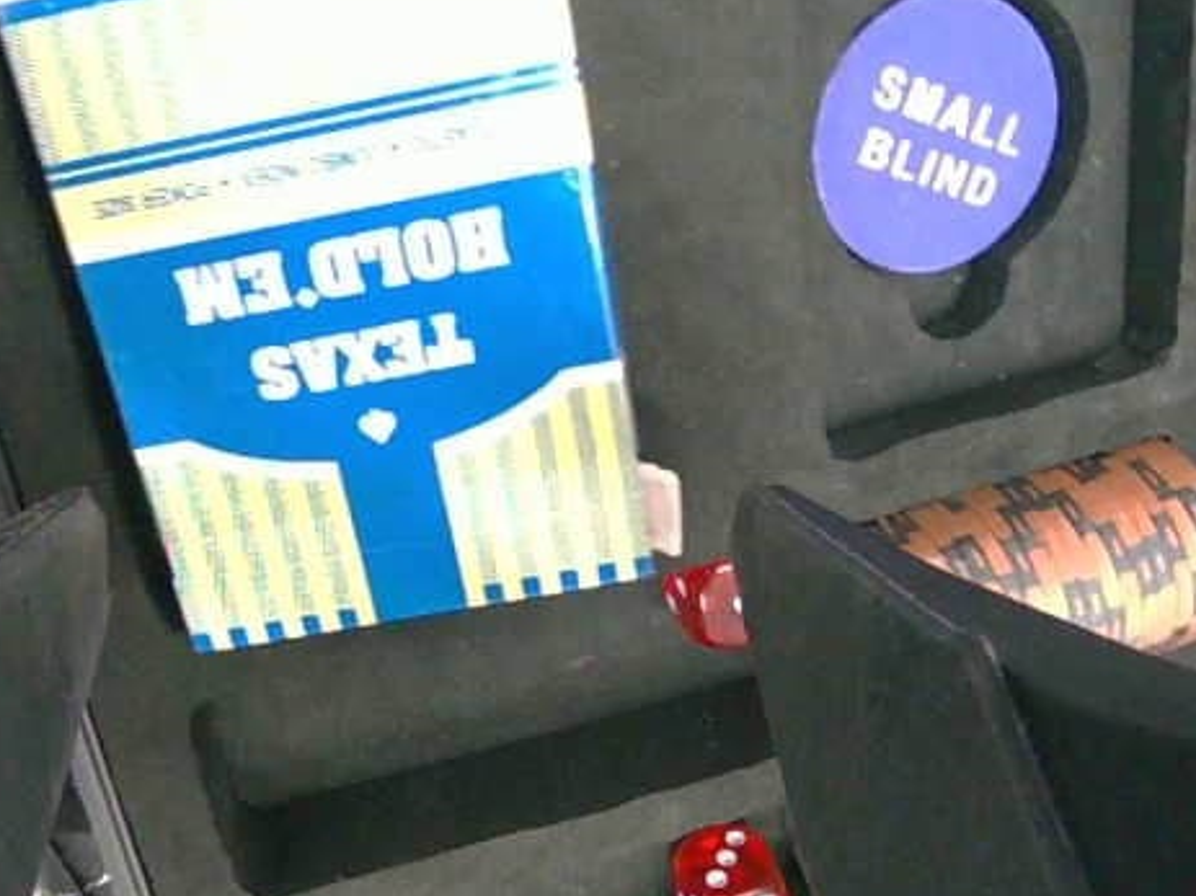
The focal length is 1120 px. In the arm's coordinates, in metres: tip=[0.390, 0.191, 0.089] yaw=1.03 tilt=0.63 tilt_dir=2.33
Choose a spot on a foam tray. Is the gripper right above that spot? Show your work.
Foam tray: at (414, 791)
Going straight down, the gripper lands at: (421, 500)
Gap right in the image ~ 0.005 m
Gap up in the image ~ -0.070 m
Image right, in the arm's axes = (cos(yaw), sin(yaw)) = (cos(1.03), sin(1.03)) = (0.515, 0.857)
Image up, in the arm's axes = (-sin(yaw), cos(yaw)) = (-0.857, 0.515)
Move = gap right * image right + gap up * image up = 0.005 * (0.515, 0.857) + (-0.070) * (-0.857, 0.515) = (0.063, -0.032) m
Goal = tip + move = (0.390, 0.191) + (0.063, -0.032) = (0.453, 0.159) m
Distance to move = sqrt(0.063**2 + (-0.032)**2) = 0.071 m
Lined up (within 0.02 m)? 0.071 >= 0.02, so no
